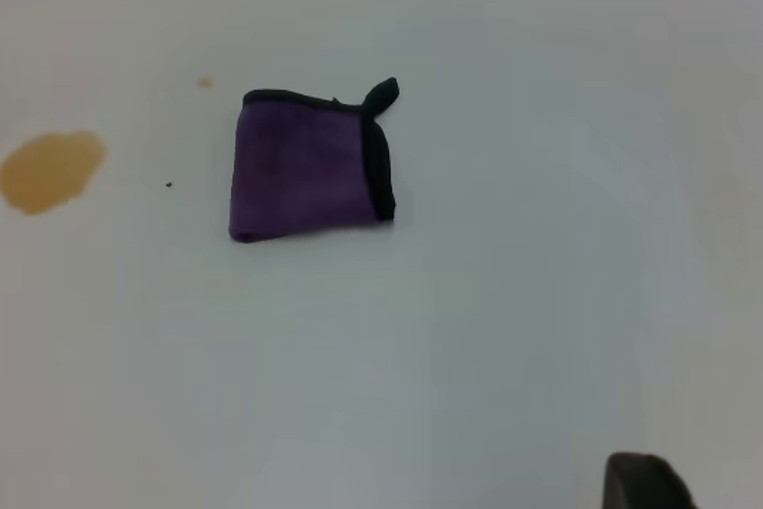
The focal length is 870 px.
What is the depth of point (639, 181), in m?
0.59
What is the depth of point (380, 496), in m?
0.47
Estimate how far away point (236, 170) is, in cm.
57.9
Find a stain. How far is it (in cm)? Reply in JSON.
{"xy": [49, 170], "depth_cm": 59.0}
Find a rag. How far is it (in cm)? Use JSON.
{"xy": [307, 186], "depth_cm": 56.5}
